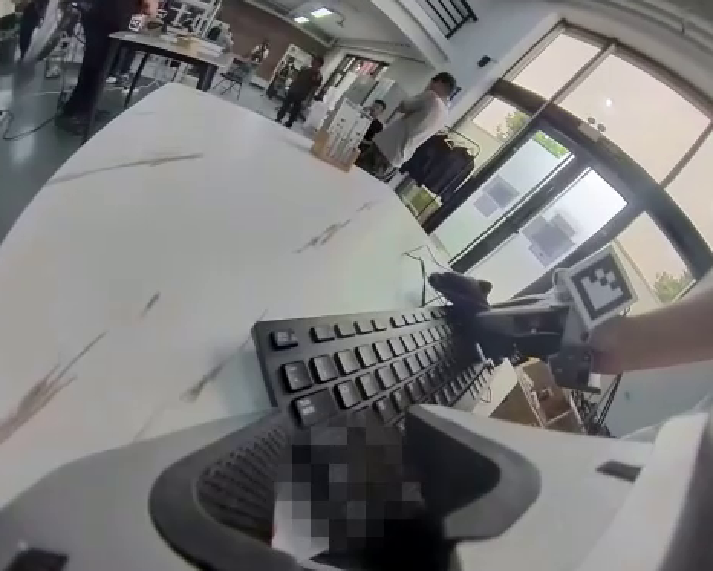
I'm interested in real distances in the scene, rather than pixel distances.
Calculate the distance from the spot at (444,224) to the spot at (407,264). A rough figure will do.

3.08 m.

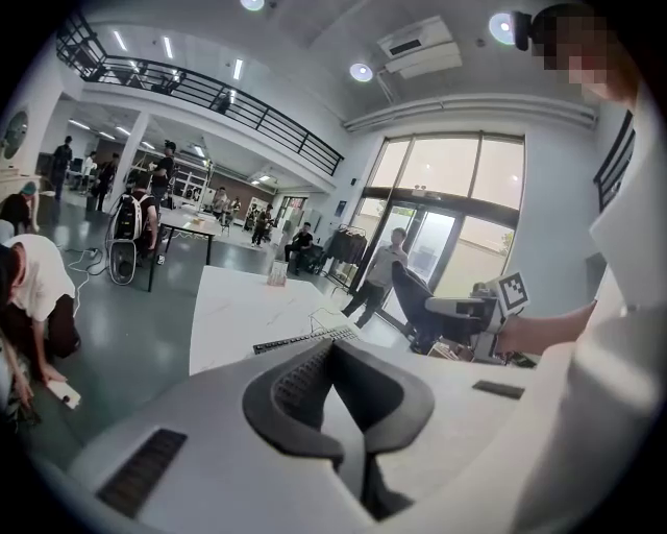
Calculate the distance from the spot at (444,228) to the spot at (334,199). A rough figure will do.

3.10 m.

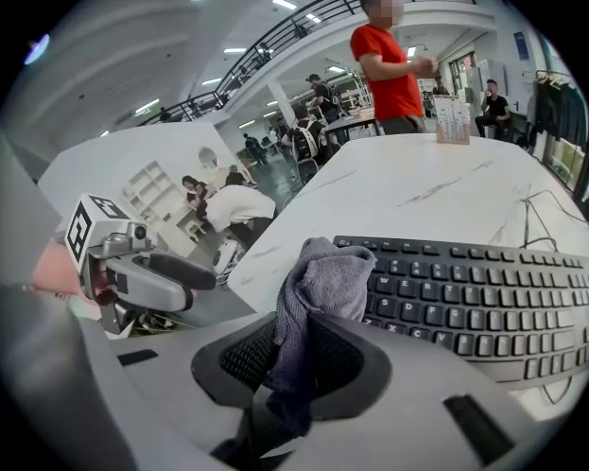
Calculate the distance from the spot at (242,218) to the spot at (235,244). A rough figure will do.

0.34 m.

